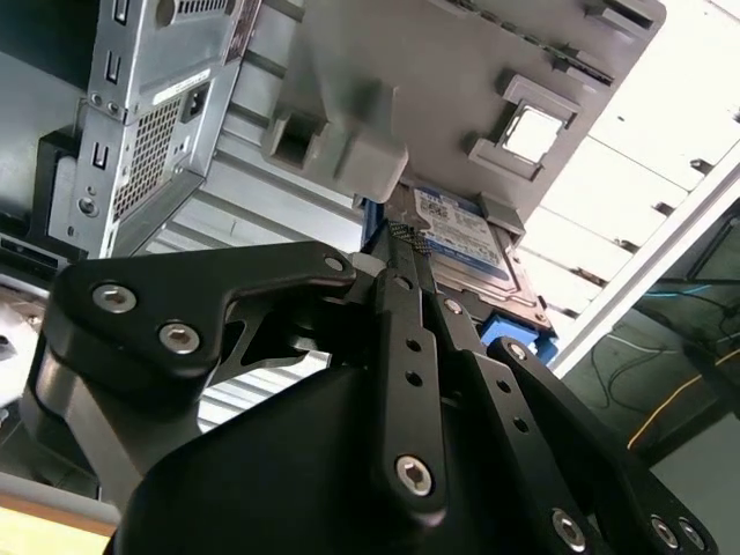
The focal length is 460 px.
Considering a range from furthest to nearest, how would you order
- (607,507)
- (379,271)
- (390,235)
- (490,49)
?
(490,49)
(390,235)
(379,271)
(607,507)

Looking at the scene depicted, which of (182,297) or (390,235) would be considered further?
(390,235)

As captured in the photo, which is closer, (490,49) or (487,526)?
(487,526)

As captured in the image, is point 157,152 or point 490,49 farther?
point 490,49

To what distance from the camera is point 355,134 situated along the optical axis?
20.9 cm

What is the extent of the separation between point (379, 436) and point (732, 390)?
5.166 ft

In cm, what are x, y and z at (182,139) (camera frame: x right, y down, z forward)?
(-13.0, -9.5, 31.9)

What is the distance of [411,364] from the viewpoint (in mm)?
87

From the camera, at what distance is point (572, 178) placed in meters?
0.363

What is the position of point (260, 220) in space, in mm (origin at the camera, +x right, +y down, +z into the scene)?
(-92, -47, 395)

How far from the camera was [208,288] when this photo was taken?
0.278 ft

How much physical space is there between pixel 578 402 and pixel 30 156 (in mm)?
240

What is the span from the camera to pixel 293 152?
1.058ft

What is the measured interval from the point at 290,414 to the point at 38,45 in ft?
0.733

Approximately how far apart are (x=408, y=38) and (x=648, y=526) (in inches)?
12.18

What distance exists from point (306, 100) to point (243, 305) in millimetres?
279

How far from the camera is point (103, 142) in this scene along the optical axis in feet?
0.614

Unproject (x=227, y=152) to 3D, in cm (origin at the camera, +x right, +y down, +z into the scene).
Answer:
(-11.2, -9.8, 36.4)

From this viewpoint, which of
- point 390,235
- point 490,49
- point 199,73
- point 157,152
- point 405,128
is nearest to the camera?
point 390,235

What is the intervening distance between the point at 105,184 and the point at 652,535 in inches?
8.57

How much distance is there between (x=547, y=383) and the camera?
10.8cm

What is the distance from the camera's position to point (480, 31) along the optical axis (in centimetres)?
30.4

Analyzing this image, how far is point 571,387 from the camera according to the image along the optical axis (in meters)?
1.604
